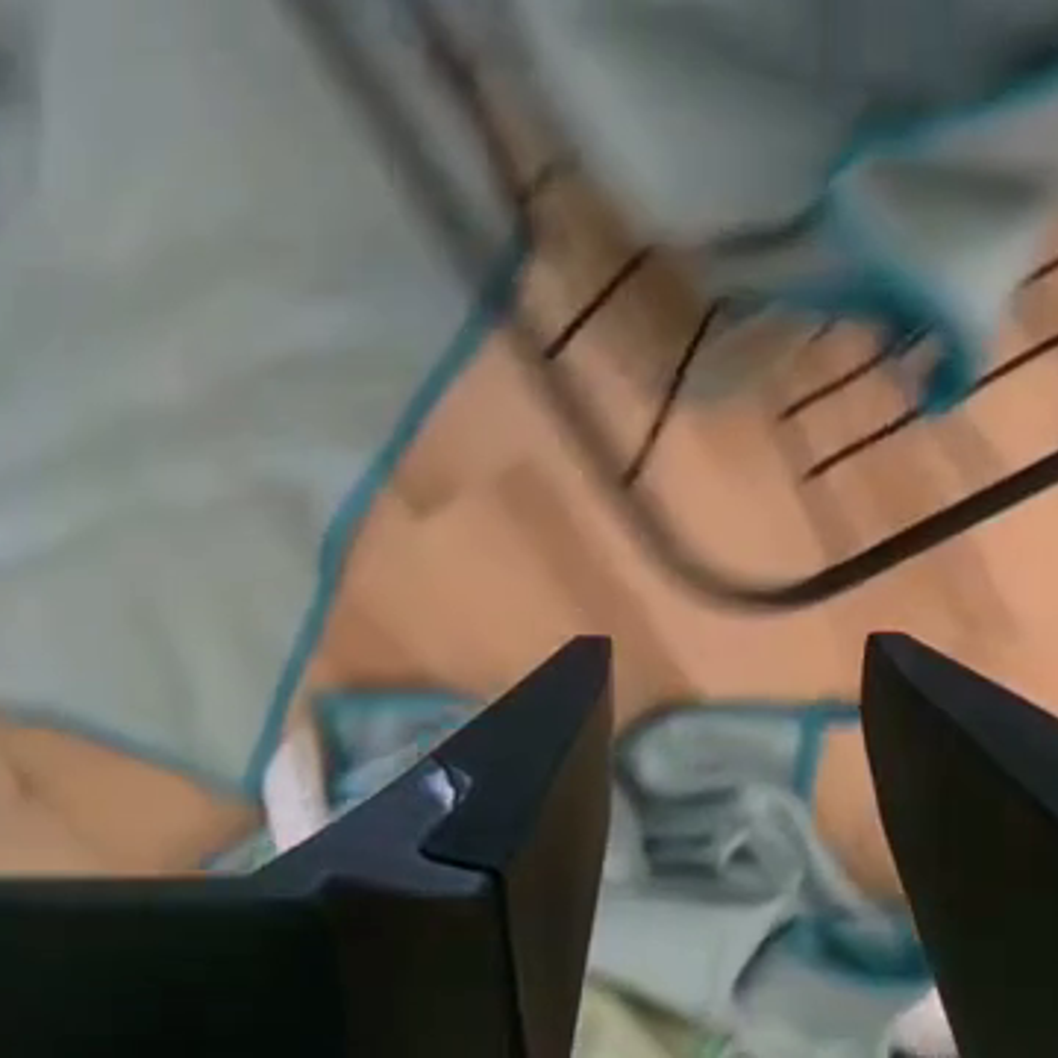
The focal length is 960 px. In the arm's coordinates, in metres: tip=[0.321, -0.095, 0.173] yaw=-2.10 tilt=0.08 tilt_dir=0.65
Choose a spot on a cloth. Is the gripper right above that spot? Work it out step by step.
Cloth: pixel (110, 307)
Spot straight below the gripper: (752, 390)
Error right in the image ≈ -0.186 m
Error up in the image ≈ 0.025 m
Image right, in the arm's axes = (cos(yaw), sin(yaw)) = (cos(-2.10), sin(-2.10)) = (-0.505, -0.863)
Image up, in the arm's axes = (-sin(yaw), cos(yaw)) = (0.863, -0.505)
Move = error right × image right + error up × image up = -0.186 × (-0.505, -0.863) + 0.025 × (0.863, -0.505) = (0.116, 0.148) m
Goal = tip + move = (0.321, -0.095) + (0.116, 0.148) = (0.437, 0.053) m
Distance to move = √(0.116² + 0.148²) = 0.188 m
Lined up (within 0.02 m)? 0.188 ≥ 0.02, so no
